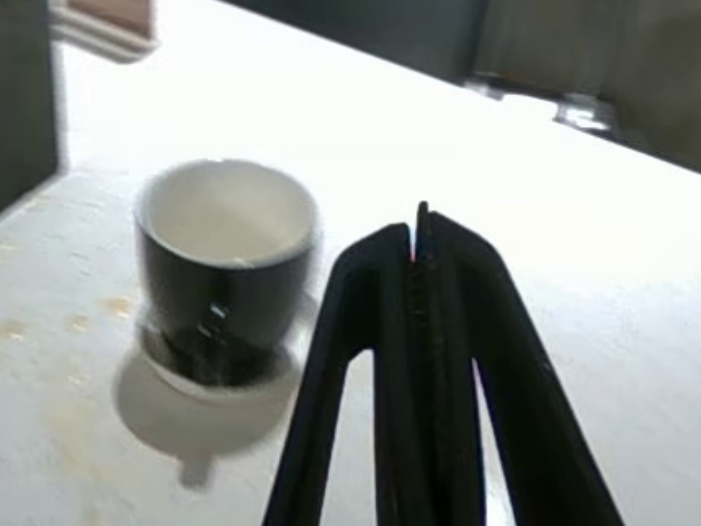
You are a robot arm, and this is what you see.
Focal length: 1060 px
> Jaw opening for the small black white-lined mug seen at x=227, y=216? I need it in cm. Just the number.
8.1
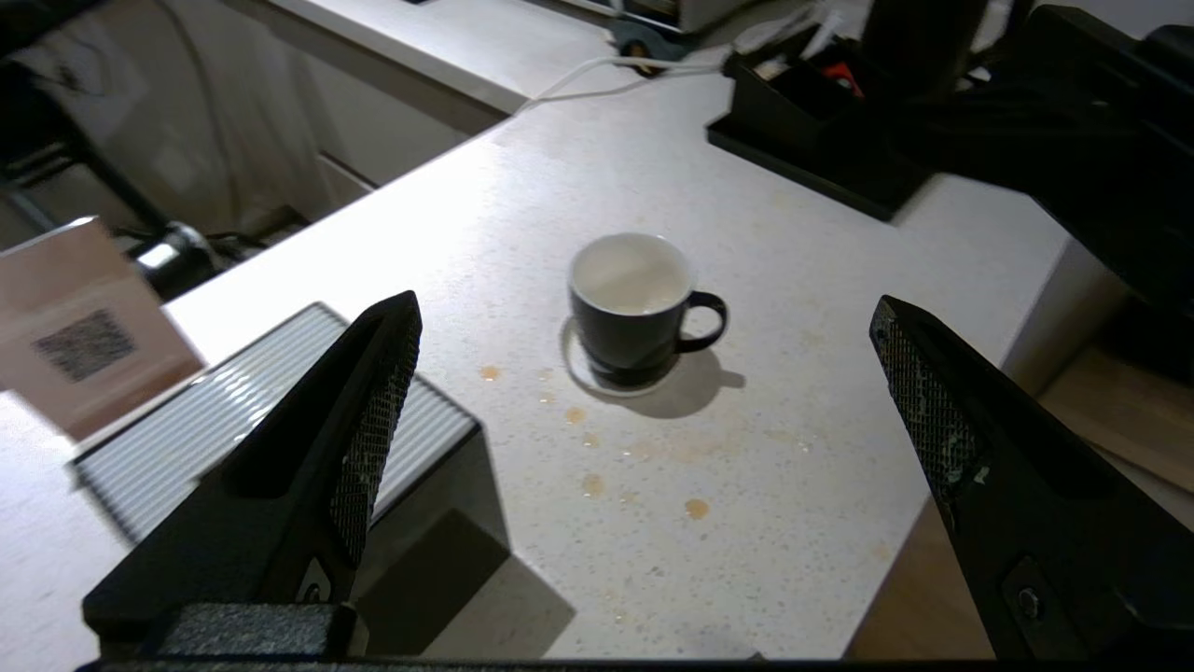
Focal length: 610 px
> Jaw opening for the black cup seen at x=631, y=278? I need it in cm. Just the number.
9.7
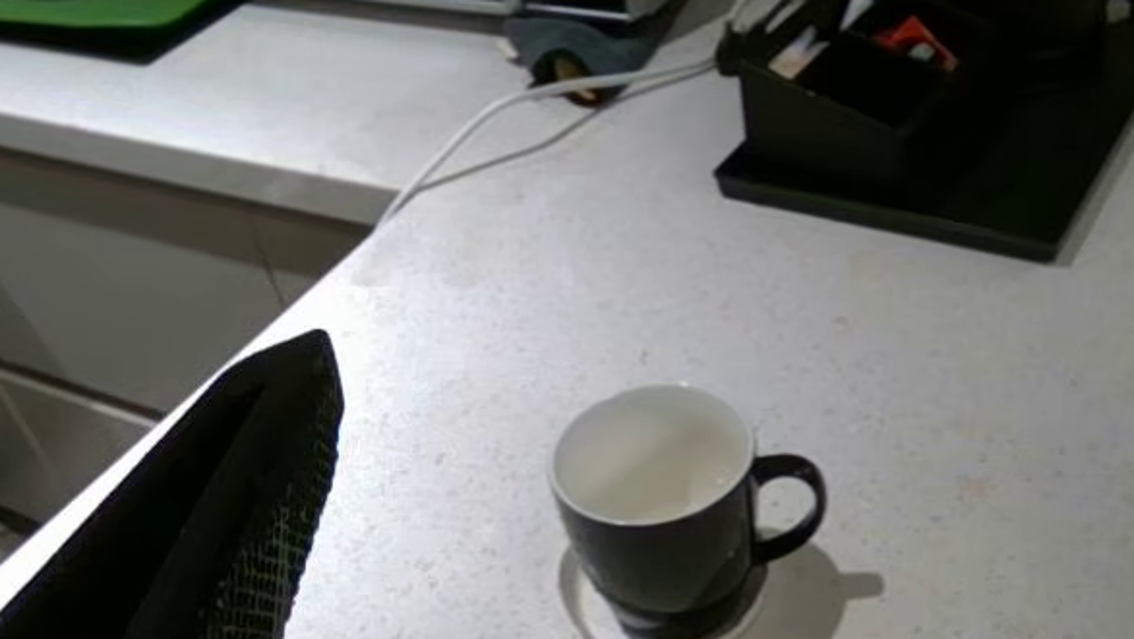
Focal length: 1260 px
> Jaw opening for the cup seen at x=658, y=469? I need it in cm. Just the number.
10.5
